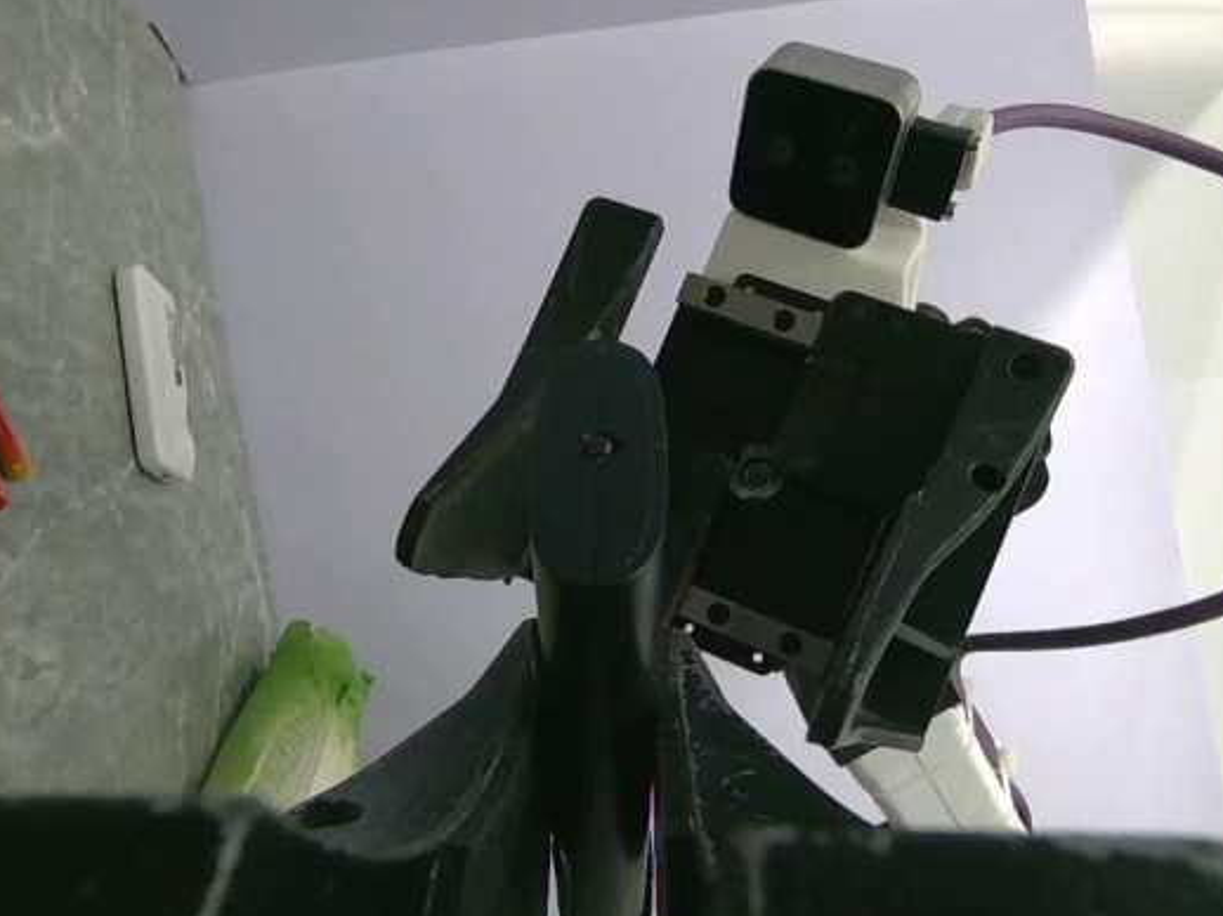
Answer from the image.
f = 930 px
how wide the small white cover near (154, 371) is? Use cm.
3.5
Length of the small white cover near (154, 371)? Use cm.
13.6
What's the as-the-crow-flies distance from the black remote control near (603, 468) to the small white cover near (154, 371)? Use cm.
54.9
